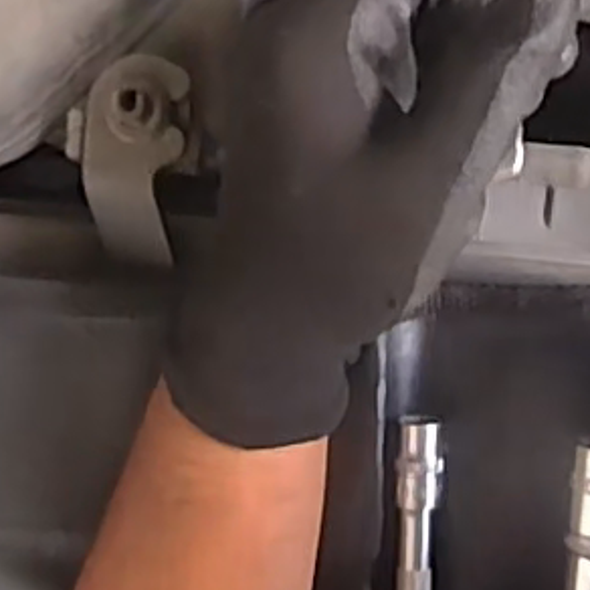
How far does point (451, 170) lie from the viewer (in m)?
0.284

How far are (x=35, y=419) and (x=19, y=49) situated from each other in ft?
0.395

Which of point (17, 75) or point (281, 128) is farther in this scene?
point (17, 75)

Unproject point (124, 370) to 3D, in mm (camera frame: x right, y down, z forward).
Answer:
(-58, 26, 394)

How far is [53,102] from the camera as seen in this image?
37.8 centimetres

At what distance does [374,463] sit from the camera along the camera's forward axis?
0.372 meters

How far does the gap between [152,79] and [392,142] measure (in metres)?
0.102

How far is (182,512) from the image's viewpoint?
329 mm

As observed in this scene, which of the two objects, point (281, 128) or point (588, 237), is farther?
point (588, 237)

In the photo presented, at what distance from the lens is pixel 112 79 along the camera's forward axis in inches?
14.27

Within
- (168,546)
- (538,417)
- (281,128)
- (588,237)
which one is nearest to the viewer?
(281,128)

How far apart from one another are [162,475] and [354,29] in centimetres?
13.8

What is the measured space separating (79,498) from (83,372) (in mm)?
45

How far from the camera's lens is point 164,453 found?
33.5 cm

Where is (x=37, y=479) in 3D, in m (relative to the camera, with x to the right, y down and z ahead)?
(-0.088, 0.063, 0.397)

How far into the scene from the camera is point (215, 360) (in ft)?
1.067

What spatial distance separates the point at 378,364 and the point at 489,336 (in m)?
0.038

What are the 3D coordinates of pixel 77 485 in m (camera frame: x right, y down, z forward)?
(-0.074, 0.066, 0.398)

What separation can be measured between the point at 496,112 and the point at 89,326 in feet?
0.552

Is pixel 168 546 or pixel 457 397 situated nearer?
pixel 168 546

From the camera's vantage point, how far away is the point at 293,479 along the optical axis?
1.134 feet

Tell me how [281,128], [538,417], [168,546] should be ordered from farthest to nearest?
[538,417]
[168,546]
[281,128]

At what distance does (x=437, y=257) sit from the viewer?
299 mm
